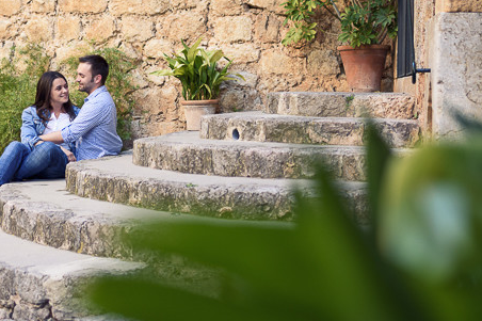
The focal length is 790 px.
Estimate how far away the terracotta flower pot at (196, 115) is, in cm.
660.2
